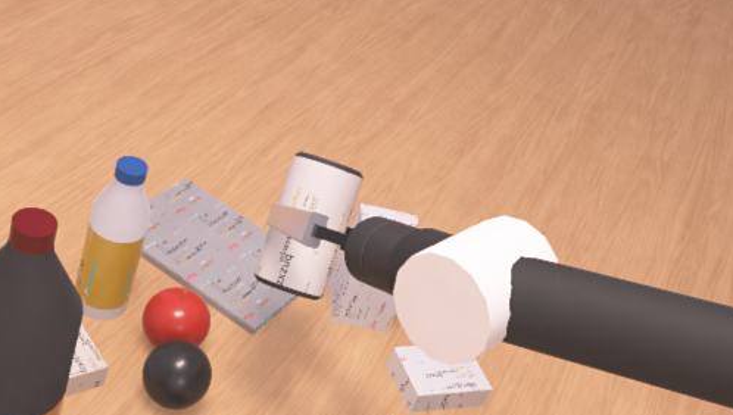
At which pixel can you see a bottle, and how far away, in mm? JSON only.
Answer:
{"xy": [114, 242], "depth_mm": 993}

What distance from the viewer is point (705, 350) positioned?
638mm

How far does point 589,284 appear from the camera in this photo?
677 millimetres

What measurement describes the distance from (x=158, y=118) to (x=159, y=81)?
0.294 ft

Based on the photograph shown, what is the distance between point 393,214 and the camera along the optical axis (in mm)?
1157

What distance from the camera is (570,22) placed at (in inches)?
81.18

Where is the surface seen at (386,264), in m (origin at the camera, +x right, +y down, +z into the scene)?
(0.015, 0.042, 0.776)

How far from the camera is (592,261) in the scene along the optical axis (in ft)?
4.712

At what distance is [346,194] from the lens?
91.9 centimetres

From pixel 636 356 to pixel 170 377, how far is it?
1.529ft

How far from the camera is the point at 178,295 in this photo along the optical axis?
40.55 inches

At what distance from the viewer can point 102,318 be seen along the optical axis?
105.5cm

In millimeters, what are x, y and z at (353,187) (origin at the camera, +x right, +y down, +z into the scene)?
(-11, -18, 924)
